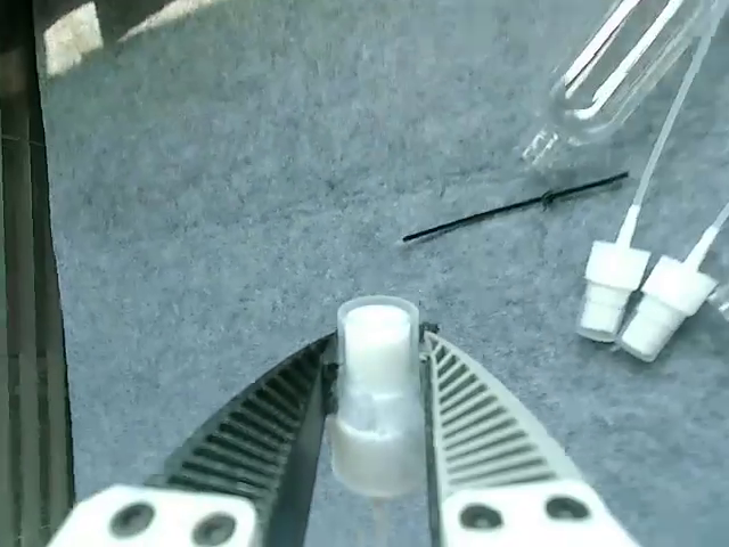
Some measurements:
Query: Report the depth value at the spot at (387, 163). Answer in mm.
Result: Approximately 282 millimetres.
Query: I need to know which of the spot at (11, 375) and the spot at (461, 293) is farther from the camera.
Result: Looks like the spot at (11, 375).
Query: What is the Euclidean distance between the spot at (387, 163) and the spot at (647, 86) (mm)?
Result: About 126 millimetres apart.
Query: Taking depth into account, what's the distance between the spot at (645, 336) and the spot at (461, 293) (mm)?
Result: I'd say 85 millimetres.
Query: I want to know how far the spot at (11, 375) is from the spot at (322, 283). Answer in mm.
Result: Roughly 285 millimetres.
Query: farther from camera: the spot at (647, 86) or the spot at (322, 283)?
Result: I think the spot at (322, 283).
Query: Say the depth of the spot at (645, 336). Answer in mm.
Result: It's about 216 millimetres away.
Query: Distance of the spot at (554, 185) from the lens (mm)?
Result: About 244 millimetres.
